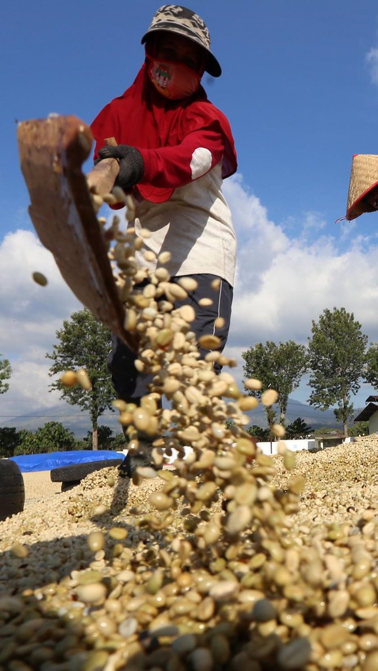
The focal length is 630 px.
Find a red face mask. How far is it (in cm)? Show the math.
Location: (172, 78)
Endpoints: (147, 66), (197, 90)
Size in pixels = √((197 − 147)² + (90 − 66)²) = 55 px
Physical size ≈ 16.8 cm
Distance = focal length × physical size / size in pixels = 630 × 16.8 / 55 = 192.4 cm
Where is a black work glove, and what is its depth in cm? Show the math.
Location: (126, 164)
Endpoints: (113, 147), (137, 182)
Size in pixels = √((137 − 113)² + (182 − 147)²) = 42 px
Physical size ≈ 10.1 cm
Distance = focal length × physical size / size in pixels = 630 × 10.1 / 42 = 151.5 cm
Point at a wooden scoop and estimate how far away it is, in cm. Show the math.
Location: (71, 211)
Endpoints: (45, 119), (132, 348)
Size in pixels = √((132 − 45)² + (348 − 119)²) = 245 px
Physical size ≈ 42.7 cm
Distance = focal length × physical size / size in pixels = 630 × 42.7 / 245 = 109.8 cm
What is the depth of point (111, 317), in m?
1.20
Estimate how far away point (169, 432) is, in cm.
119.7
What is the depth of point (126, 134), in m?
1.94
